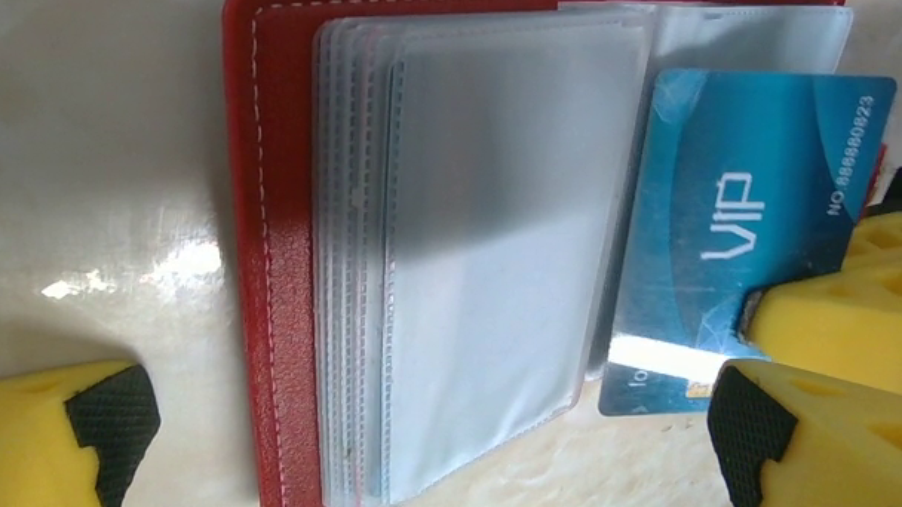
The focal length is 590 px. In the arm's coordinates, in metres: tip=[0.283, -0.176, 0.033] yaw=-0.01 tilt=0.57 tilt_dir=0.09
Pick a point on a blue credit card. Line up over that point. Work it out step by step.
Blue credit card: pixel (758, 159)
Spot straight below the gripper: (395, 353)
Error right in the image ≈ 0.082 m
Error up in the image ≈ 0.023 m
Image right, in the arm's axes = (cos(yaw), sin(yaw)) = (cos(-0.01), sin(-0.01)) = (1.000, -0.010)
Image up, in the arm's axes = (-sin(yaw), cos(yaw)) = (0.010, 1.000)
Move = error right · image right + error up · image up = 0.082 · (1.000, -0.010) + 0.023 · (0.010, 1.000) = (0.082, 0.022) m
Goal = tip + move = (0.283, -0.176) + (0.082, 0.022) = (0.365, -0.154) m
Distance to move = √(0.082² + 0.022²) = 0.085 m
Already lined up (within 0.02 m)? 0.085 ≥ 0.02, so no
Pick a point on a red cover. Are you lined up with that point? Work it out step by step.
Red cover: pixel (273, 17)
Spot straight below the gripper: (395, 353)
Error right in the image ≈ -0.014 m
Error up in the image ≈ 0.056 m
Image right, in the arm's axes = (cos(yaw), sin(yaw)) = (cos(-0.01), sin(-0.01)) = (1.000, -0.010)
Image up, in the arm's axes = (-sin(yaw), cos(yaw)) = (0.010, 1.000)
Move = error right · image right + error up · image up = -0.014 · (1.000, -0.010) + 0.056 · (0.010, 1.000) = (-0.013, 0.056) m
Goal = tip + move = (0.283, -0.176) + (-0.013, 0.056) = (0.270, -0.120) m
Distance to move = √((-0.013)² + 0.056²) = 0.057 m
Lined up (within 0.02 m)? 0.057 ≥ 0.02, so no
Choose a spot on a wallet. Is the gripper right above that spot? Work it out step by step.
Wallet: pixel (454, 83)
Spot straight below the gripper: (395, 353)
Error right in the image ≈ 0.011 m
Error up in the image ≈ 0.046 m
Image right, in the arm's axes = (cos(yaw), sin(yaw)) = (cos(-0.01), sin(-0.01)) = (1.000, -0.010)
Image up, in the arm's axes = (-sin(yaw), cos(yaw)) = (0.010, 1.000)
Move = error right · image right + error up · image up = 0.011 · (1.000, -0.010) + 0.046 · (0.010, 1.000) = (0.011, 0.046) m
Goal = tip + move = (0.283, -0.176) + (0.011, 0.046) = (0.294, -0.130) m
Distance to move = √(0.011² + 0.046²) = 0.047 m
Lined up (within 0.02 m)? 0.047 ≥ 0.02, so no
